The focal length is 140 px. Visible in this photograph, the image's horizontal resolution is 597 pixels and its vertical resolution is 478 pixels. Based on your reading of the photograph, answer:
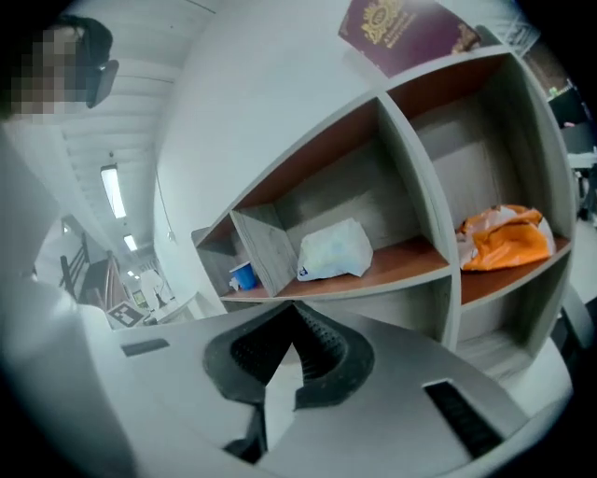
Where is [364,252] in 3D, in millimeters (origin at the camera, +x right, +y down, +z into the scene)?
(109, 28, 213)

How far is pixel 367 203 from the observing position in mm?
259

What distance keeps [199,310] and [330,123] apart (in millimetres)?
2113

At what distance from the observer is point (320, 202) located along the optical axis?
312mm

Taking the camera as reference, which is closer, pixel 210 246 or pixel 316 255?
pixel 316 255

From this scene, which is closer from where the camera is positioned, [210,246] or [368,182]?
[368,182]

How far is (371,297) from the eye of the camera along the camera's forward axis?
0.991ft

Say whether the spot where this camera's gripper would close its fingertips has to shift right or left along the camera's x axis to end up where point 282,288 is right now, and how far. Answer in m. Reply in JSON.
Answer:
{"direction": "left", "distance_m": 0.027}

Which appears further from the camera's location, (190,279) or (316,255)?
(190,279)

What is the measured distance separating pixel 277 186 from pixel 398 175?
0.770 feet

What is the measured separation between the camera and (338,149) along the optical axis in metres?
0.221

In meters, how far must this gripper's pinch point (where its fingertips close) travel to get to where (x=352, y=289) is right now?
0.118

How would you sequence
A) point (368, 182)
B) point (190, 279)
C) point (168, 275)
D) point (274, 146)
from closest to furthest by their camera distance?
point (368, 182) < point (274, 146) < point (190, 279) < point (168, 275)

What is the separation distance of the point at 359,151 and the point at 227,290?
608mm

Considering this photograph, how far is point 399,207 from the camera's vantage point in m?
0.228

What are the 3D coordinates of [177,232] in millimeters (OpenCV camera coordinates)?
(-1050, -20, 1019)

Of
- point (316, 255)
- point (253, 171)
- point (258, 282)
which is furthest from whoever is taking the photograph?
point (258, 282)

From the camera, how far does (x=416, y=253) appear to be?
0.580 ft

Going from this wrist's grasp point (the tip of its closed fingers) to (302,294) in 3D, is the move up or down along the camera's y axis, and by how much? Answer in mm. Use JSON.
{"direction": "down", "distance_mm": 53}

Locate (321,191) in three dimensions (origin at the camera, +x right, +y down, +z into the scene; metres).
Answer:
(0.054, -0.097, 0.303)

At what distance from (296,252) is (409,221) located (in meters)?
0.282

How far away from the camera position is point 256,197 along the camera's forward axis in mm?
284

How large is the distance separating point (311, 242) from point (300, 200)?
13.4cm

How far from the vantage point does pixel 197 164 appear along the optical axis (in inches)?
22.21

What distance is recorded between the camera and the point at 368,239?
0.276 m

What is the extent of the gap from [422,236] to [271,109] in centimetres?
46.2

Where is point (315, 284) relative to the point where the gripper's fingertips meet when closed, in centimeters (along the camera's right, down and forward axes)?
(4.3, 4.0, 15.1)
